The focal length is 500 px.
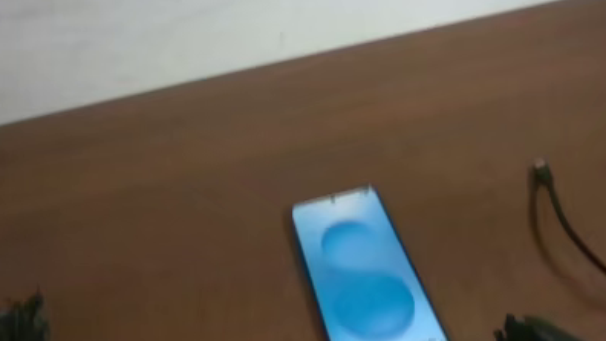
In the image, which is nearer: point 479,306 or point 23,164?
point 479,306

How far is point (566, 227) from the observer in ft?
1.275

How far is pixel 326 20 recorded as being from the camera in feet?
1.854

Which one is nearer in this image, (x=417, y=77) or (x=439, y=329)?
(x=439, y=329)

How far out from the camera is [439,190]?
0.427 meters

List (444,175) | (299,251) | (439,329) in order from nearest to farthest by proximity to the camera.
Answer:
(439,329) < (299,251) < (444,175)

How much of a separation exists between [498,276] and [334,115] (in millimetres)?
222

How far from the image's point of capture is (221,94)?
54.9 cm

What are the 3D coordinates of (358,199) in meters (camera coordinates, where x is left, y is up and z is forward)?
(-0.046, -0.024, 0.414)

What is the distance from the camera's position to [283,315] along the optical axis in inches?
13.99

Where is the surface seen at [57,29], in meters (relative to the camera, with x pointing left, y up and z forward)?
(0.249, 0.142, 0.487)

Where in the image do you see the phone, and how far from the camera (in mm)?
(372, 286), 358 mm

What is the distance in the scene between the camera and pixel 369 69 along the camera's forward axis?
558mm

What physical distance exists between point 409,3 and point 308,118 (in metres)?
0.197

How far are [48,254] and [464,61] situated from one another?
46.1 cm

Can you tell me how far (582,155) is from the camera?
0.444 meters

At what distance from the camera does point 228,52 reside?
21.98 inches

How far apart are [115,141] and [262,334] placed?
0.889ft
